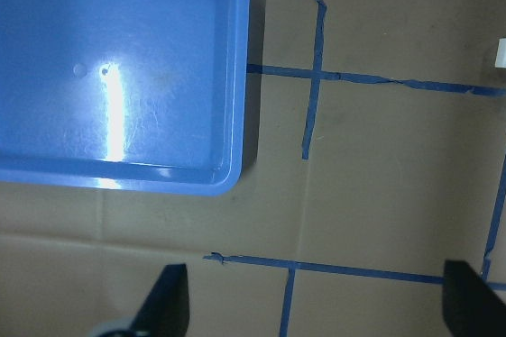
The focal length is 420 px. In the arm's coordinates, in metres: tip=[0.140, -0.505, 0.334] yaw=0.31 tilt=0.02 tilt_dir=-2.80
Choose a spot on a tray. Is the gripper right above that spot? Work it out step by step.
Tray: at (119, 44)
Spot straight below the gripper: (299, 137)
Gap right in the image ≈ -0.205 m
Gap up in the image ≈ 0.114 m
Image right, in the arm's axes = (cos(yaw), sin(yaw)) = (cos(0.31), sin(0.31)) = (0.952, 0.305)
Image up, in the arm's axes = (-sin(yaw), cos(yaw)) = (-0.305, 0.952)
Move = gap right × image right + gap up × image up = -0.205 × (0.952, 0.305) + 0.114 × (-0.305, 0.952) = (-0.230, 0.046) m
New position = tip + move = (0.140, -0.505) + (-0.230, 0.046) = (-0.090, -0.459) m
Length of the move = √((-0.230)² + 0.046²) = 0.235 m
Lined up (within 0.02 m)? 0.235 ≥ 0.02, so no
